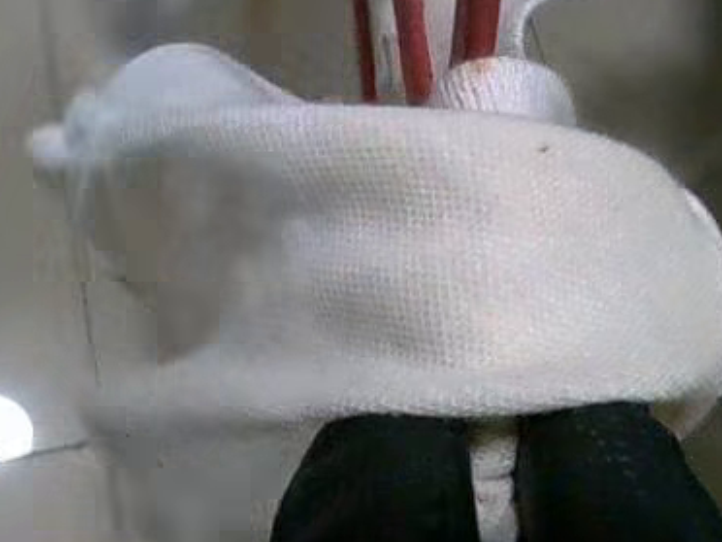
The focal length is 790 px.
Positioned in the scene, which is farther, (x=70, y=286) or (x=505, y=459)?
(x=70, y=286)

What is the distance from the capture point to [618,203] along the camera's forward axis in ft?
0.242

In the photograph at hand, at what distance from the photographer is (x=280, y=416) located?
0.078 meters

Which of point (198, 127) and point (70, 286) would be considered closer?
point (198, 127)

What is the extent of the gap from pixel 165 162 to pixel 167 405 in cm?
3.0

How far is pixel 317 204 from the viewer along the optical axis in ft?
0.246

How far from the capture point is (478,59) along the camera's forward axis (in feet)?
0.291

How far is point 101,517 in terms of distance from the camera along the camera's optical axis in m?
0.653

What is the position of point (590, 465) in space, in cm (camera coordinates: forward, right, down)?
(6.4, 1.9, 1.6)

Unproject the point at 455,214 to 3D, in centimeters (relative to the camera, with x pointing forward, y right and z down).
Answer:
(6.9, 0.8, -0.5)

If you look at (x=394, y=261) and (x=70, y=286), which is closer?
(x=394, y=261)

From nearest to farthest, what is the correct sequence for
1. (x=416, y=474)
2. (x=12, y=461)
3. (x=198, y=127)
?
(x=416, y=474), (x=198, y=127), (x=12, y=461)

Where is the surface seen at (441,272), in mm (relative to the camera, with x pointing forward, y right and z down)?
(68, 7, 0)

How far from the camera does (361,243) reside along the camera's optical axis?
7.2cm

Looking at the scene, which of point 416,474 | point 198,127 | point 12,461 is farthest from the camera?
point 12,461

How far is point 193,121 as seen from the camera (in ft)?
0.284

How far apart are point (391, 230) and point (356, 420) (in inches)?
0.68

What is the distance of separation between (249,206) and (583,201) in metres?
0.035

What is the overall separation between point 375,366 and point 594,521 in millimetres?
22

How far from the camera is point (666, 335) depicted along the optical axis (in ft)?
0.243

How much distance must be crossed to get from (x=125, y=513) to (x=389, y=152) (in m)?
0.654

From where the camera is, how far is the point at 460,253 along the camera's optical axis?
0.224 ft
